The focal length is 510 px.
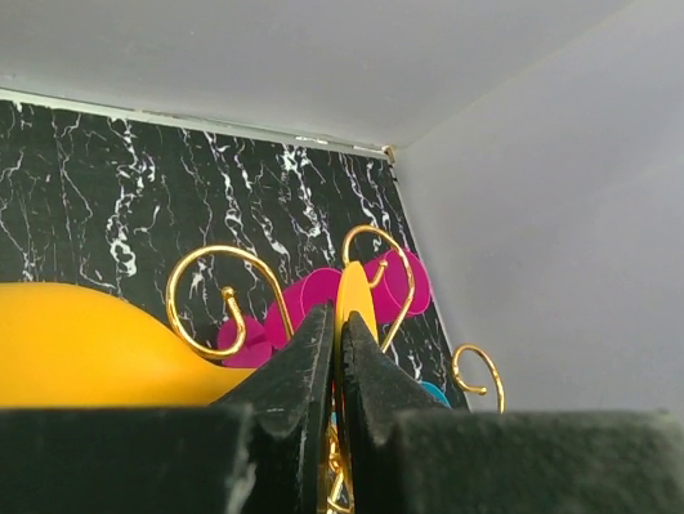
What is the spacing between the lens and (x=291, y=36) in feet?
2.013

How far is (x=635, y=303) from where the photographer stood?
2.342 ft

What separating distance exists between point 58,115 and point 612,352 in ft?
2.607

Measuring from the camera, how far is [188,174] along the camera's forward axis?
64.5 centimetres

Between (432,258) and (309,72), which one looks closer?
(309,72)

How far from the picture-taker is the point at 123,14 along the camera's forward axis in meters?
0.508

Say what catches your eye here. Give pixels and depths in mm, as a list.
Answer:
- yellow foot disc [353,298]: 147 mm

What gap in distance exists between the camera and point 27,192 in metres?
0.502

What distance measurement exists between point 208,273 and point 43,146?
22.3 centimetres

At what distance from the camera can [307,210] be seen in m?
0.770

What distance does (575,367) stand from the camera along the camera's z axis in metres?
0.779

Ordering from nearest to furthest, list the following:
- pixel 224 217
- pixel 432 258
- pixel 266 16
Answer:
pixel 266 16 < pixel 224 217 < pixel 432 258

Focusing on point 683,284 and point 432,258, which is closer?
point 683,284

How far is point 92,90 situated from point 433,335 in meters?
0.626

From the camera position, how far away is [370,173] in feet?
3.009

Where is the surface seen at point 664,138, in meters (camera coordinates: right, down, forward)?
(0.443, -0.163, 0.683)

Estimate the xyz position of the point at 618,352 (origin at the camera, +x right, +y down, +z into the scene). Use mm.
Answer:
(405, 139, 732)

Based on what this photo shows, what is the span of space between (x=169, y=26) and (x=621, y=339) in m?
0.725
